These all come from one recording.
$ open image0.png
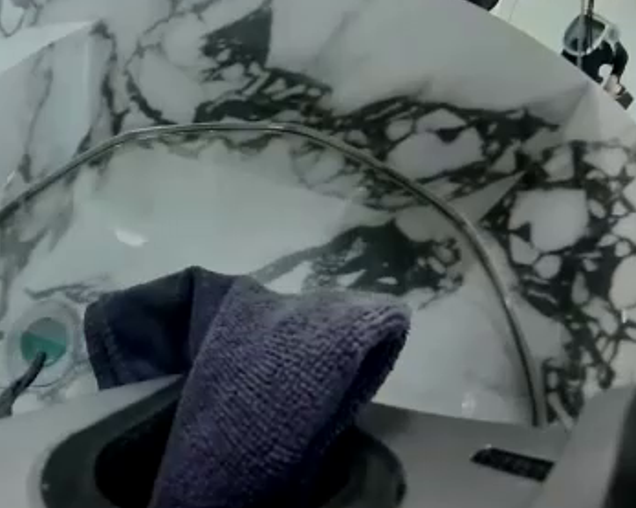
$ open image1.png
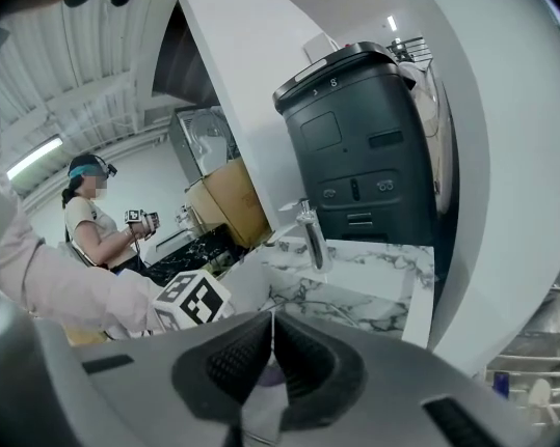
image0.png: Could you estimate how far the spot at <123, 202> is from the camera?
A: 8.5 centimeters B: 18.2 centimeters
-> B
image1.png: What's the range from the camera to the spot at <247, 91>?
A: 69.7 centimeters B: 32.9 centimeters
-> A
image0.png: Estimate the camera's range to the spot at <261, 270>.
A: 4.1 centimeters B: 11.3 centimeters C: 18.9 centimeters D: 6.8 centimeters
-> C
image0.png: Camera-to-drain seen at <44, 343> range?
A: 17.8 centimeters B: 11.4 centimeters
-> B
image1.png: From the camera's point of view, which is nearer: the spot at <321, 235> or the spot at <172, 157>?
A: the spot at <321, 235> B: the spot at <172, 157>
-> A
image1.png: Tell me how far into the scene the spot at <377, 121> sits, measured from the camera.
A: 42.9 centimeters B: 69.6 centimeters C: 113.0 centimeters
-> A
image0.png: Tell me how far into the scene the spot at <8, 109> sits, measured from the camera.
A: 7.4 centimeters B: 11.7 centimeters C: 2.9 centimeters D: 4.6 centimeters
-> A
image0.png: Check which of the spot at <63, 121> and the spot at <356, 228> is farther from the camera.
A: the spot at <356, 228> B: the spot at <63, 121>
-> A
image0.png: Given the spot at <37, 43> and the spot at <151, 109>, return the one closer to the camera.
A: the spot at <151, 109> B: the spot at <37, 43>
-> B
